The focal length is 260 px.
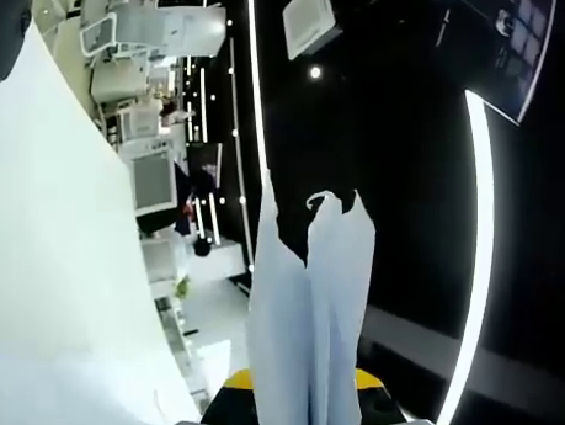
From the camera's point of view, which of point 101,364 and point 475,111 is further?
point 475,111

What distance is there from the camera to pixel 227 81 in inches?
230.20

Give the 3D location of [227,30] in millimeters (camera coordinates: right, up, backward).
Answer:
(-1434, 4607, -5232)

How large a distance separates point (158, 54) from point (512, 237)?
14.516ft

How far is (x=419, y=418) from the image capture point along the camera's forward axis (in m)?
2.094

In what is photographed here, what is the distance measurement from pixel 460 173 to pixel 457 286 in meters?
0.979

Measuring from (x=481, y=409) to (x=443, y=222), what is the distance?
2005 millimetres

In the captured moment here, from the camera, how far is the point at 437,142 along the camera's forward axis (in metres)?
1.883

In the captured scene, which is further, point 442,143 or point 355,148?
point 355,148

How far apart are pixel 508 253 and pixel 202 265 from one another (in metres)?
5.750

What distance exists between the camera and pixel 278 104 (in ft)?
12.712

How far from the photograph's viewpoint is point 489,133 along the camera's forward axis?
1434 mm

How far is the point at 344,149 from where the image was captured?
9.524 feet

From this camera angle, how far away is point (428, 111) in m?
1.898

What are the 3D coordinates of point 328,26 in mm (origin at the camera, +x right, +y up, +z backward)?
(449, 2048, -2267)

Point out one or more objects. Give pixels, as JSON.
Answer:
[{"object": "white counter", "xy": [15, 266]}]

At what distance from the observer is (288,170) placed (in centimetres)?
393.8

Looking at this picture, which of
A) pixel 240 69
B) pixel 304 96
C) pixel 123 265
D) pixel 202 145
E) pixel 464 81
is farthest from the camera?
pixel 240 69
